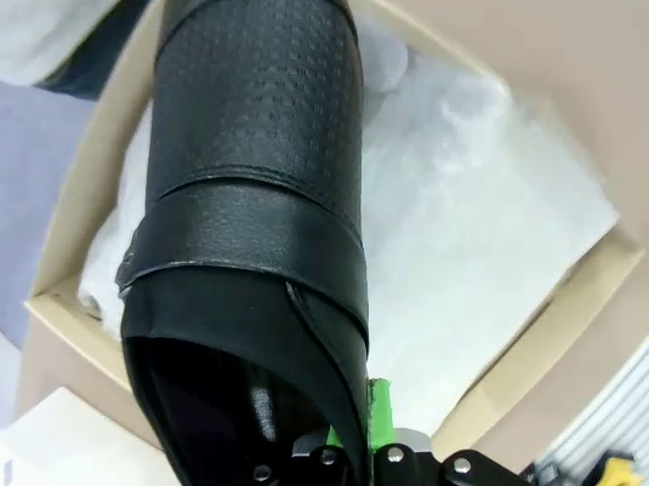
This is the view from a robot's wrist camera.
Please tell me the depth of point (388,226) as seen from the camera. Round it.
26 centimetres
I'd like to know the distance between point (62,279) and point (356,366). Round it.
35 centimetres
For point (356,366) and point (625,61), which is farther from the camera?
point (625,61)
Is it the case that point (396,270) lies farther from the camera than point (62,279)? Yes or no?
no
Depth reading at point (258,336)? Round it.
9 centimetres
